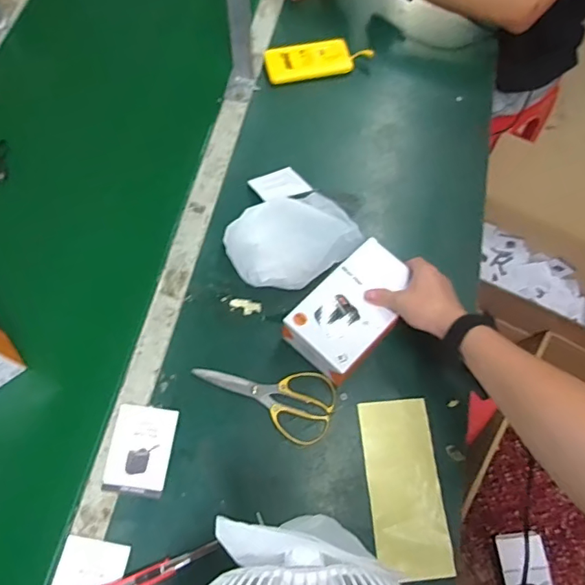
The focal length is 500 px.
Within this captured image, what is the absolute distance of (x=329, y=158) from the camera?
813 mm

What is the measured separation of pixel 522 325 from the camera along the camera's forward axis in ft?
3.86

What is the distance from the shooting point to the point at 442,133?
813mm

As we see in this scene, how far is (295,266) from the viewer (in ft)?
2.19

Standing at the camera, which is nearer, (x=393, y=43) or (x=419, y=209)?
(x=419, y=209)

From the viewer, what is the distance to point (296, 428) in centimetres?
62.0

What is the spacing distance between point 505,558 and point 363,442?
84.2cm

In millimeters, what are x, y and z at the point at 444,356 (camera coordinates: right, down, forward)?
(205, 86, 675)

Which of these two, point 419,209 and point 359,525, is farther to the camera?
point 419,209

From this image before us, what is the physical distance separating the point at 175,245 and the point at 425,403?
405 millimetres

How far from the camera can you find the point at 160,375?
642mm

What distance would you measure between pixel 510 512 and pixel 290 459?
878 millimetres

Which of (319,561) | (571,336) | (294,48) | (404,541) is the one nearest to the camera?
(319,561)

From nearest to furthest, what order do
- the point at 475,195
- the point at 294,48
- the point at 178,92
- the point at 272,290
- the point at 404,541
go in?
the point at 404,541, the point at 272,290, the point at 475,195, the point at 294,48, the point at 178,92

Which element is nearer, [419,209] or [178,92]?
[419,209]

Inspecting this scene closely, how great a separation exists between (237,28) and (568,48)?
824 millimetres

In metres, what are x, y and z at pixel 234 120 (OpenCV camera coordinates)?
(-0.094, -0.279, 0.807)

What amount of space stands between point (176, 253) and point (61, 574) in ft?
1.34

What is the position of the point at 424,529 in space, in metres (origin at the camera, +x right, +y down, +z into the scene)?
(0.154, 0.275, 0.580)

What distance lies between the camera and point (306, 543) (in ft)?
1.38

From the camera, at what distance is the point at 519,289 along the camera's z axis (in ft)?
4.99

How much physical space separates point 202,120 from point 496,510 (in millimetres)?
1122

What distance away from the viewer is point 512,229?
5.091 feet
